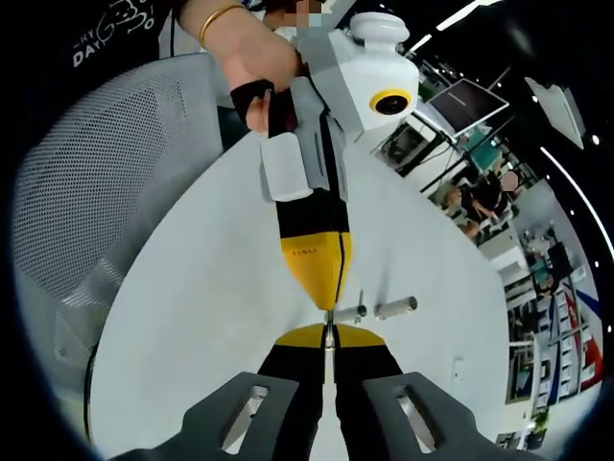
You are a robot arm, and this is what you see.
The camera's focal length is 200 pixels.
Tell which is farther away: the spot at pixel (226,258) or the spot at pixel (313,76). spot at pixel (226,258)
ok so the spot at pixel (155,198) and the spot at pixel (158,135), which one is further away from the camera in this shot spot at pixel (155,198)
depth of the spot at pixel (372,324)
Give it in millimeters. 261
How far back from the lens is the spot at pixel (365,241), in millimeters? 329
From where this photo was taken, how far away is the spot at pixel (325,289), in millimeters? 100
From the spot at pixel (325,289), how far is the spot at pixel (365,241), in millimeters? 241
